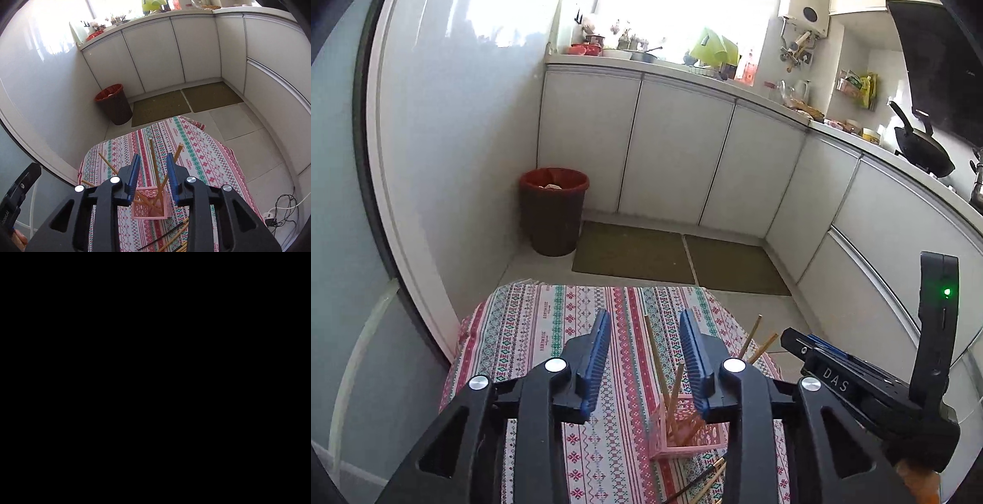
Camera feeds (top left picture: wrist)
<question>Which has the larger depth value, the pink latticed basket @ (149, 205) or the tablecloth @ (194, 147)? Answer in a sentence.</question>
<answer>Of the two, the pink latticed basket @ (149, 205) and the tablecloth @ (194, 147), the farther is the tablecloth.</answer>
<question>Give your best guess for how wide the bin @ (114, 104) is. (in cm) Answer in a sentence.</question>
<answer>To fit around the bin @ (114, 104), the fingers should spread 23.1 centimetres.</answer>
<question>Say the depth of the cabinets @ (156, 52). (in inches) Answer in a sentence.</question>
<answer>The camera is separated from the cabinets @ (156, 52) by 33.6 inches.</answer>
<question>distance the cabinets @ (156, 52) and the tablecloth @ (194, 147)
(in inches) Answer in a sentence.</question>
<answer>In the real scene, the cabinets @ (156, 52) and the tablecloth @ (194, 147) are separated by 33.2 inches, point to point.</answer>
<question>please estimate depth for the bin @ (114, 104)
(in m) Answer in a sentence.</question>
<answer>The bin @ (114, 104) has a depth from the camera of 0.894 metres.</answer>
